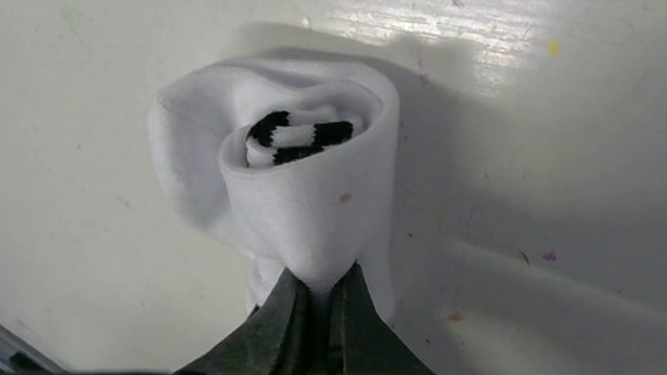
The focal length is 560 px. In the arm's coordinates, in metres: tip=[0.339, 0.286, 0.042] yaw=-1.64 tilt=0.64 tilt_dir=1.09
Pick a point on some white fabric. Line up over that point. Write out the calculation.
White fabric: pixel (311, 216)
Spot straight below the gripper: (383, 221)
Gap right in the image ≈ 0.002 m
Gap up in the image ≈ 0.026 m
Image right, in the arm's axes = (cos(yaw), sin(yaw)) = (cos(-1.64), sin(-1.64)) = (-0.069, -0.998)
Image up, in the arm's axes = (-sin(yaw), cos(yaw)) = (0.998, -0.069)
Move = gap right × image right + gap up × image up = 0.002 × (-0.069, -0.998) + 0.026 × (0.998, -0.069) = (0.026, -0.004) m
New position = tip + move = (0.339, 0.286) + (0.026, -0.004) = (0.365, 0.282) m
Length of the move = √(0.026² + (-0.004)²) = 0.026 m
Already lined up (within 0.02 m)? 0.026 ≥ 0.02, so no
